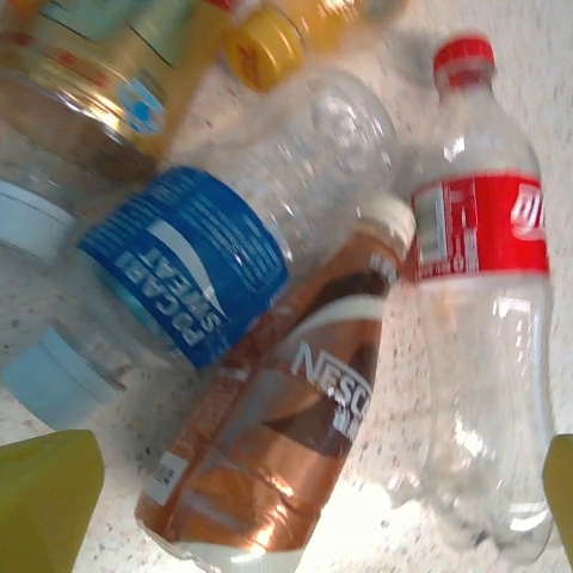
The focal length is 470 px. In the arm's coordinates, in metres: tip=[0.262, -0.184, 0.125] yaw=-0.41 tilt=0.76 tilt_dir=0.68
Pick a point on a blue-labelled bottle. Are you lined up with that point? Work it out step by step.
Blue-labelled bottle: pixel (190, 269)
Going straight down, the gripper lands at: (242, 424)
Gap right in the image ≈ -0.020 m
Gap up in the image ≈ 0.047 m
Image right, in the arm's axes = (cos(yaw), sin(yaw)) = (cos(-0.41), sin(-0.41)) = (0.917, -0.399)
Image up, in the arm's axes = (-sin(yaw), cos(yaw)) = (0.399, 0.917)
Move = gap right × image right + gap up × image up = -0.020 × (0.917, -0.399) + 0.047 × (0.399, 0.917) = (0.000, 0.051) m
Target = tip + move = (0.262, -0.184) + (0.000, 0.051) = (0.262, -0.133) m
Length of the move = √(0.000² + 0.051²) = 0.051 m
Lined up (within 0.02 m)? 0.051 ≥ 0.02, so no
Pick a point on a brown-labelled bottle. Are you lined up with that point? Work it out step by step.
Brown-labelled bottle: pixel (291, 418)
Going straight down, the gripper lands at: (242, 424)
Gap right in the image ≈ 0.016 m
Gap up in the image ≈ 0.001 m
Image right, in the arm's axes = (cos(yaw), sin(yaw)) = (cos(-0.41), sin(-0.41)) = (0.917, -0.399)
Image up, in the arm's axes = (-sin(yaw), cos(yaw)) = (0.399, 0.917)
Move = gap right × image right + gap up × image up = 0.016 × (0.917, -0.399) + 0.001 × (0.399, 0.917) = (0.015, -0.005) m
Target = tip + move = (0.262, -0.184) + (0.015, -0.005) = (0.277, -0.189) m
Length of the move = √(0.015² + (-0.005)²) = 0.016 m
Lined up (within 0.02 m)? 0.016 < 0.02, so yes
